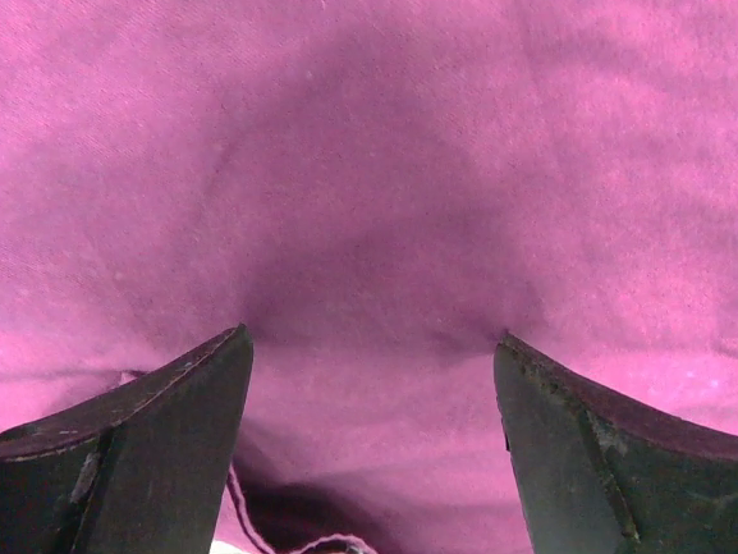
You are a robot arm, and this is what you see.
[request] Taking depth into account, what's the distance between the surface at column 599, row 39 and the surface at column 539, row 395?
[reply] 7.0 centimeters.
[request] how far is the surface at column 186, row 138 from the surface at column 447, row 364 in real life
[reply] 9.7 centimeters.
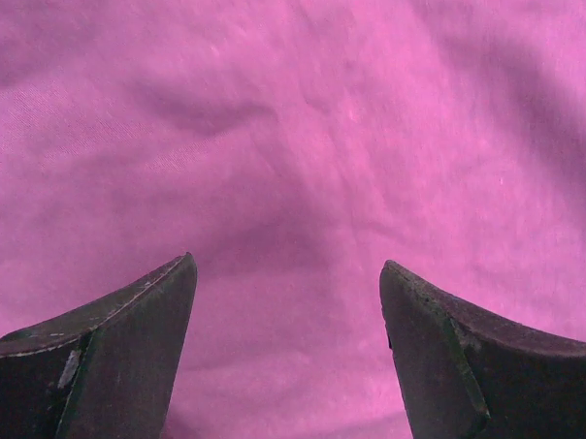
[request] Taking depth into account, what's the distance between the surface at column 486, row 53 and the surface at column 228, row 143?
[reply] 11.1 centimeters.
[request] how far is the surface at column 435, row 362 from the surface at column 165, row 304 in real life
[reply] 7.7 centimeters.
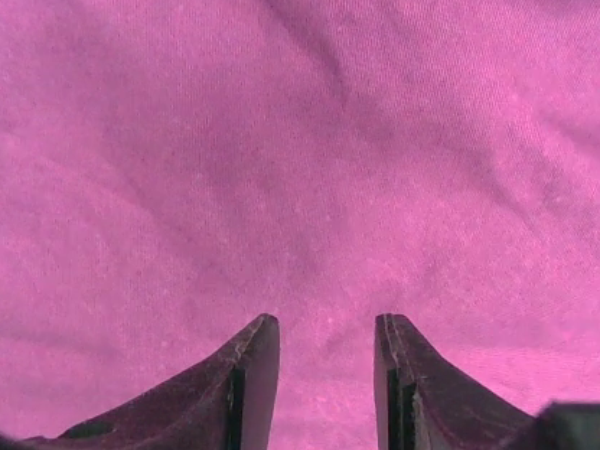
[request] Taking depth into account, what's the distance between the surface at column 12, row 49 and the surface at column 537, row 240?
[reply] 17.1 centimeters.
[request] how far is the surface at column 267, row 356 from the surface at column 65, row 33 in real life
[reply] 10.4 centimeters.
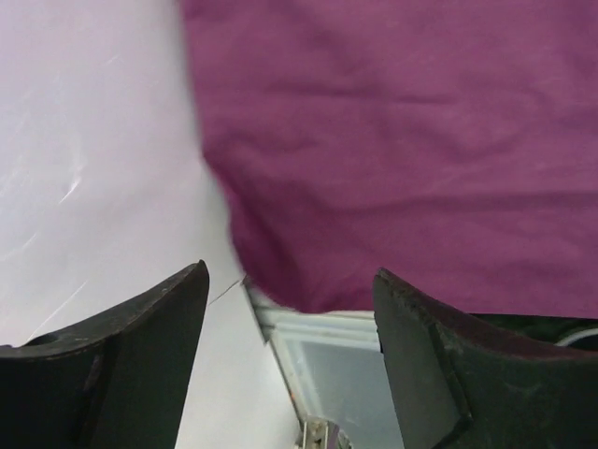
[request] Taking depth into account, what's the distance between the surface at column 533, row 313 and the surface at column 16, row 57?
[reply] 38.0 centimeters.
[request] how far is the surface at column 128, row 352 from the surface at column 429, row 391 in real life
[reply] 6.7 centimeters.
